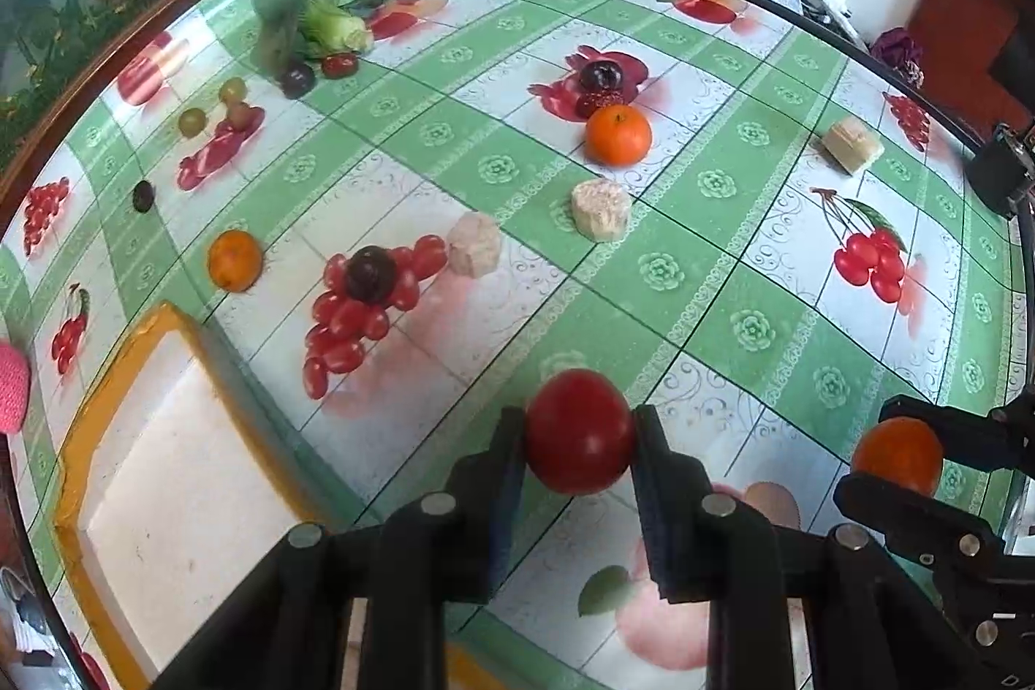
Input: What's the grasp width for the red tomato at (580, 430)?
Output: Around 0.026 m
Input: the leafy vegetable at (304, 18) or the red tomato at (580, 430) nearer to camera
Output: The red tomato
